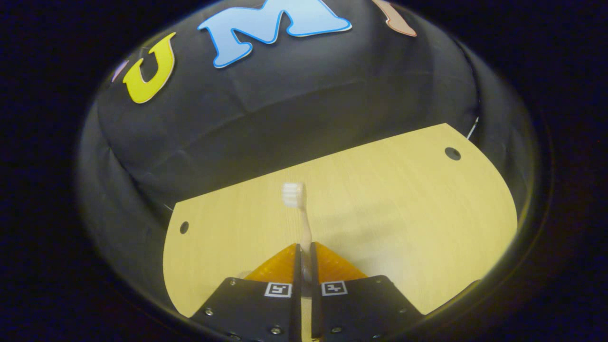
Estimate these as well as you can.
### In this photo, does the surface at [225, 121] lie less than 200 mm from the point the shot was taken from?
no

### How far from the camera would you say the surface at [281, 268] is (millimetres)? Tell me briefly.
Roughly 96 mm.

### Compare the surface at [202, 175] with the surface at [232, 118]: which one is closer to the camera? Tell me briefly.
The surface at [232, 118] sits closer.

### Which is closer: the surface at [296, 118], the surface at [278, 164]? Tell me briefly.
The surface at [296, 118] is closer.

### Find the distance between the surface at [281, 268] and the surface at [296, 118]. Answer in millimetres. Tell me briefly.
426 mm

